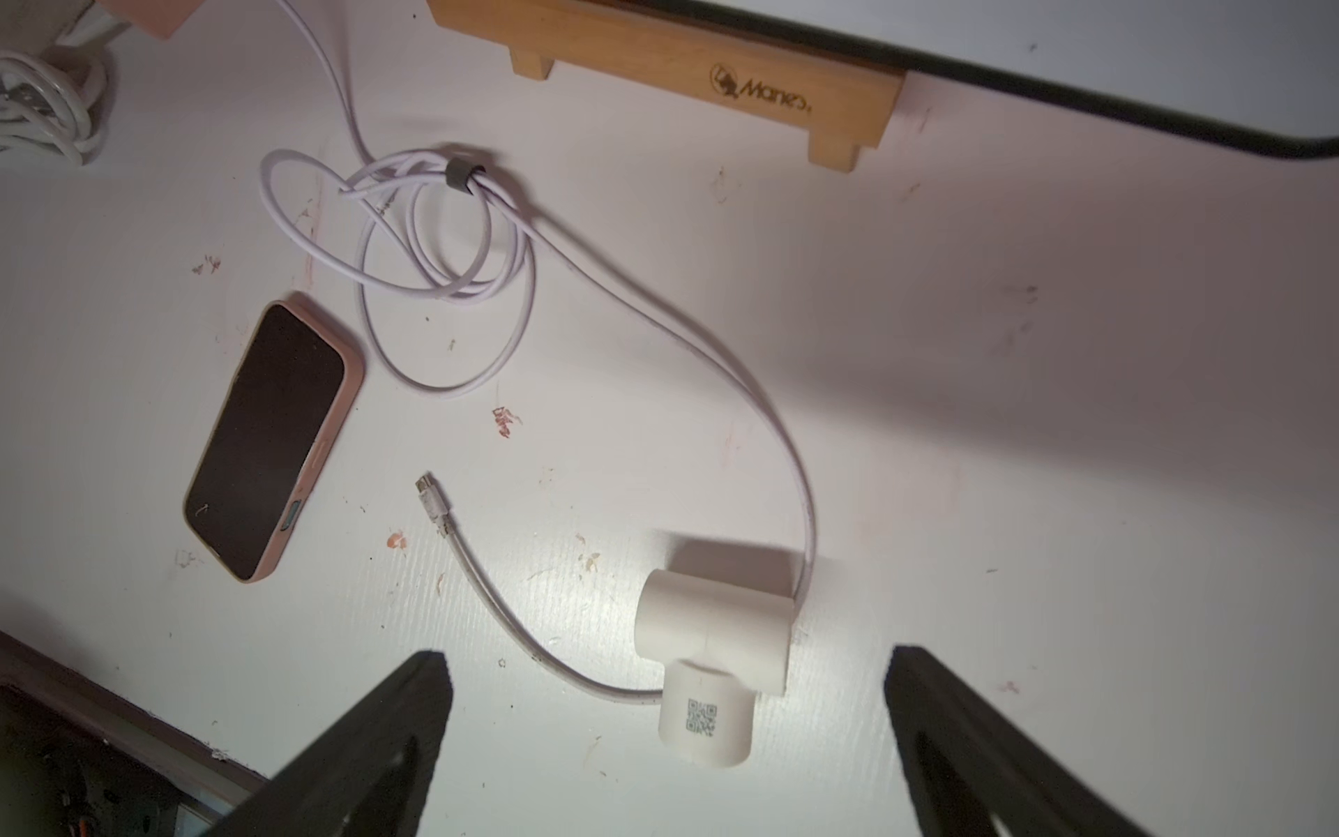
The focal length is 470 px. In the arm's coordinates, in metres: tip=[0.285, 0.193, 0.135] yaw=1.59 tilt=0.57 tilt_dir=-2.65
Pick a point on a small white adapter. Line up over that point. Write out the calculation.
Small white adapter: at (713, 629)
Spot straight below the gripper: (739, 539)
Gap right in the image ≈ -0.006 m
Gap up in the image ≈ -0.028 m
Image right, in the arm's axes = (cos(yaw), sin(yaw)) = (cos(1.59), sin(1.59)) = (-0.019, 1.000)
Image up, in the arm's axes = (-sin(yaw), cos(yaw)) = (-1.000, -0.019)
Move = gap right · image right + gap up · image up = -0.006 · (-0.019, 1.000) + (-0.028) · (-1.000, -0.019) = (0.028, -0.005) m
Goal = tip + move = (0.285, 0.193) + (0.028, -0.005) = (0.313, 0.188) m
Distance to move = √(0.028² + (-0.005)²) = 0.028 m
Already lined up (within 0.02 m)? 0.028 ≥ 0.02, so no
